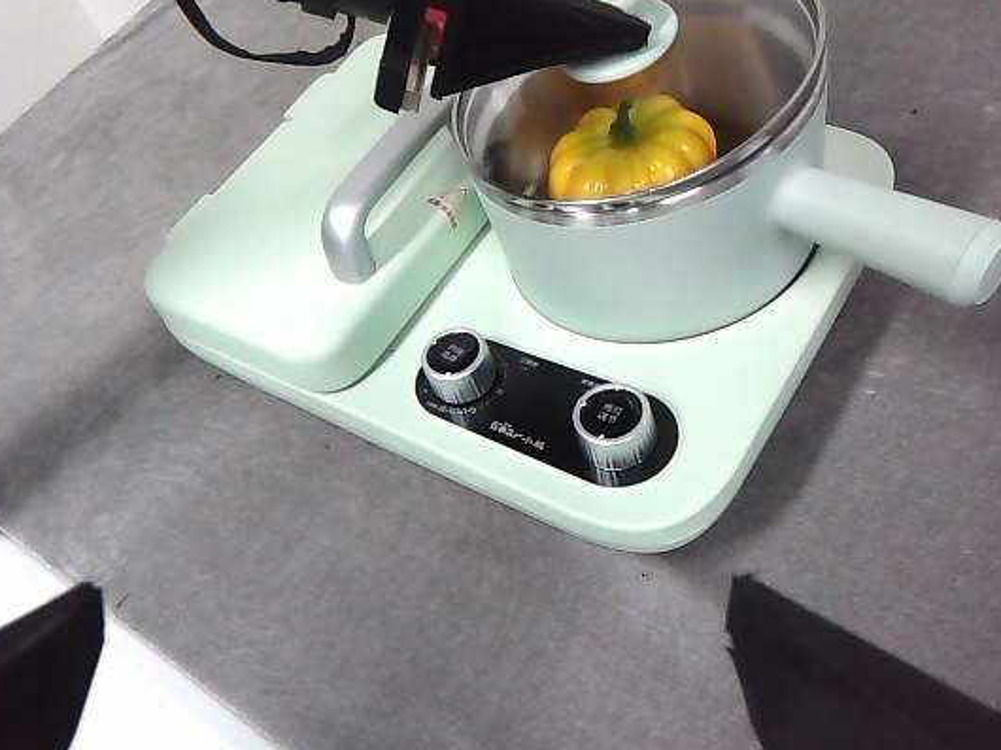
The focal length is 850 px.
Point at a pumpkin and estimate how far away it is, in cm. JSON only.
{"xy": [631, 148], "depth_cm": 40.2}
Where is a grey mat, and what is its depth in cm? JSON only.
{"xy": [271, 579], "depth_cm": 45.5}
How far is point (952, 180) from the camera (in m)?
0.471
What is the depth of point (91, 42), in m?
1.539
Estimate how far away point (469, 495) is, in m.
0.447
